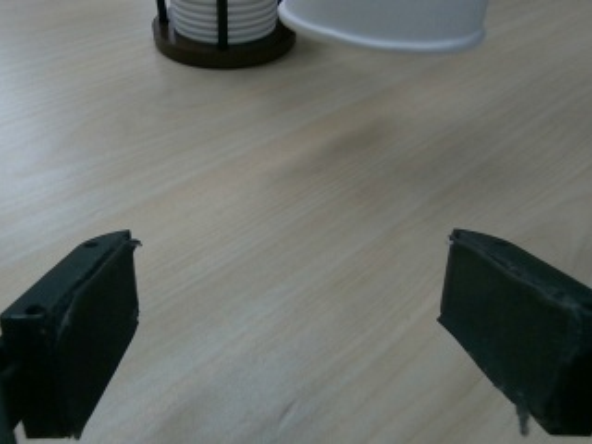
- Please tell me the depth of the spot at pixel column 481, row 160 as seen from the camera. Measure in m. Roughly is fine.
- 0.22 meters.
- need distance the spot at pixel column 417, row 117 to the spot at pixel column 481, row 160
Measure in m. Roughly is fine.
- 0.05 meters.
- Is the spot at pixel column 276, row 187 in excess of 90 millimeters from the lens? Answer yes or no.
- Yes.
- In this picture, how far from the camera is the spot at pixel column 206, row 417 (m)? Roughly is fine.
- 0.12 meters.
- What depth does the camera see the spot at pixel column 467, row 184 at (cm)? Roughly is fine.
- 21 centimeters.
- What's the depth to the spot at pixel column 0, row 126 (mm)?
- 208 millimeters.
